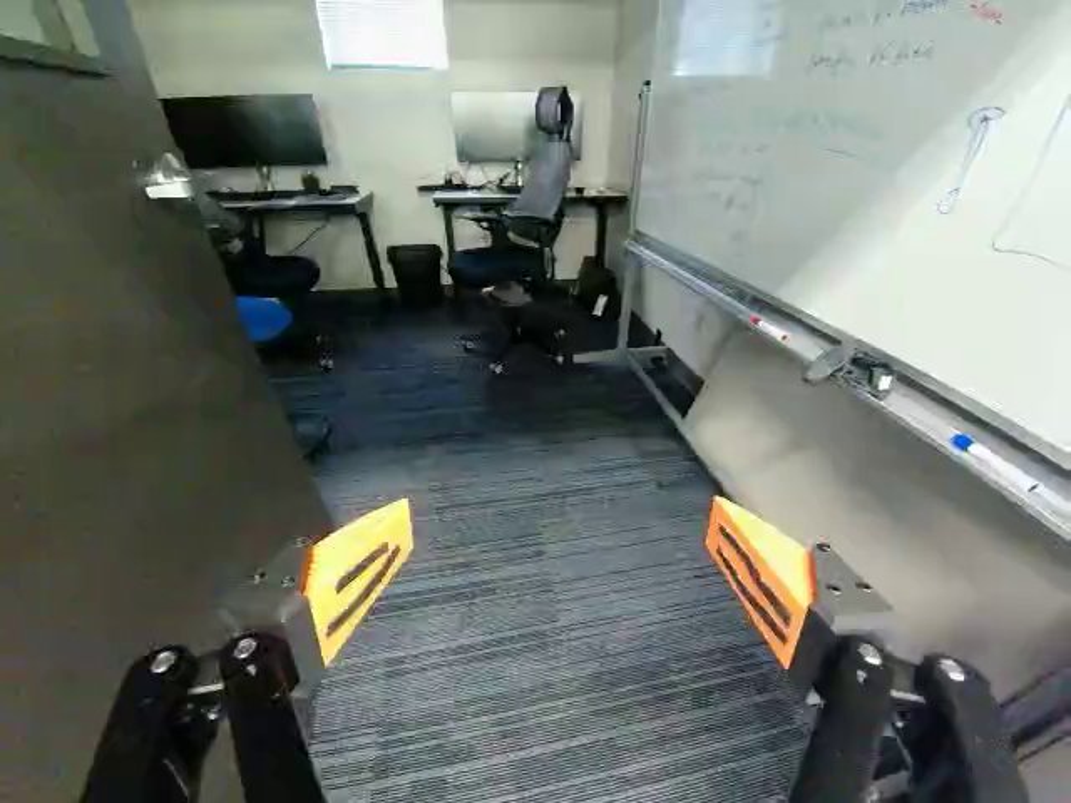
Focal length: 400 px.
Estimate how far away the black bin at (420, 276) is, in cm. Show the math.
Actual size ≈ 30.9 cm
Opposite edges: (395, 278), (438, 276)
Size in the image = sqrt((438 - 395)^2 + (278 - 276)^2) = 43 px
Depth = focal length * actual size / size in the image = 400 * 30.9 / 43 = 287.4 cm
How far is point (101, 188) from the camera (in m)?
0.518
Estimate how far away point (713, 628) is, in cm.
106.3
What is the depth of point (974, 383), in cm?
61.5
